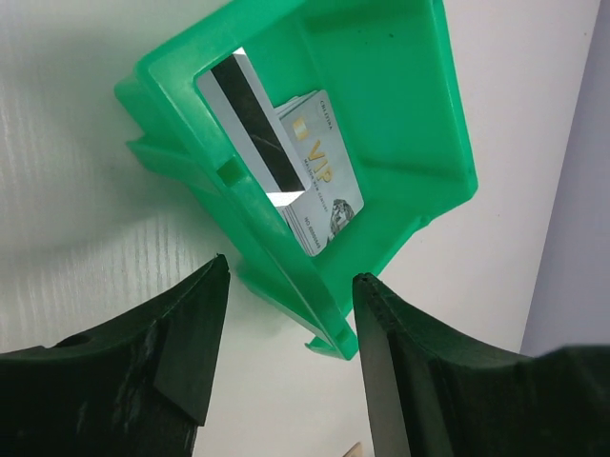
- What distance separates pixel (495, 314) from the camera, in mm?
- 509mm.
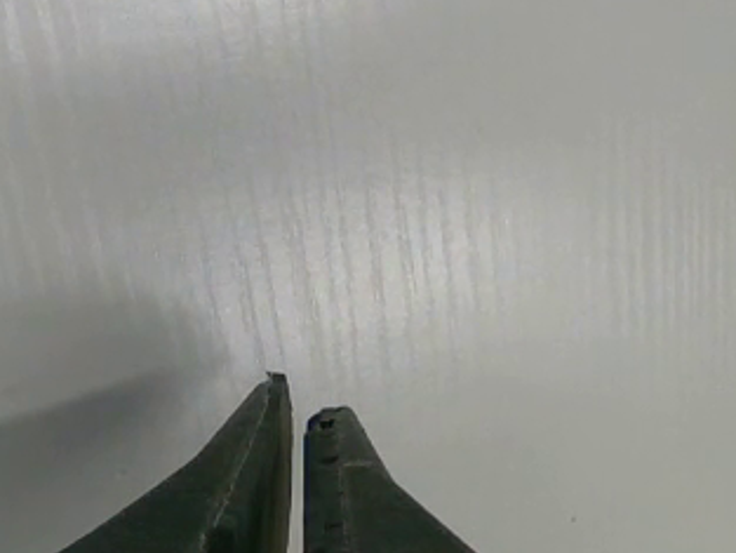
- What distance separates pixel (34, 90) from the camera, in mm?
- 149mm.
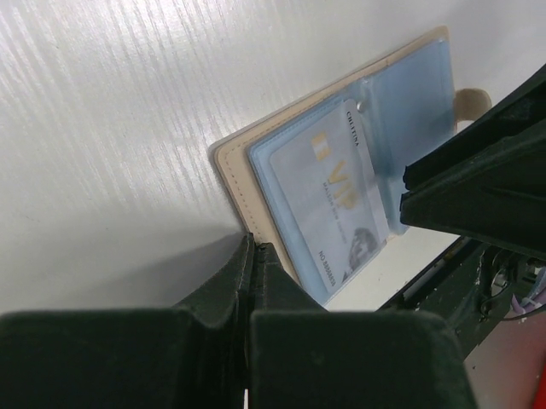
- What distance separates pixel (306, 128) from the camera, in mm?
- 147mm.
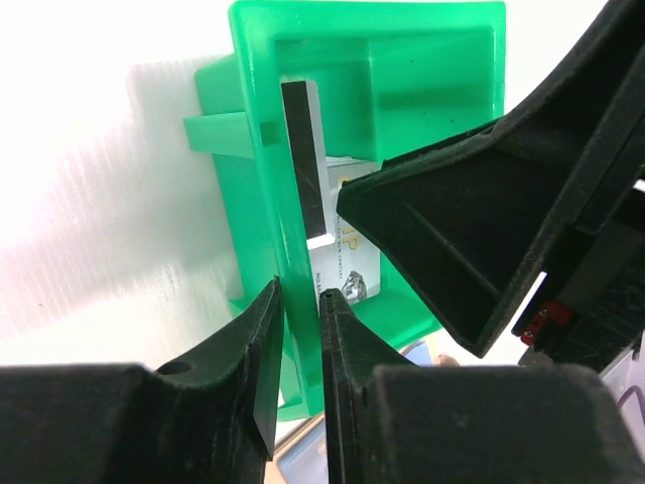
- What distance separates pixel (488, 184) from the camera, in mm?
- 103mm.
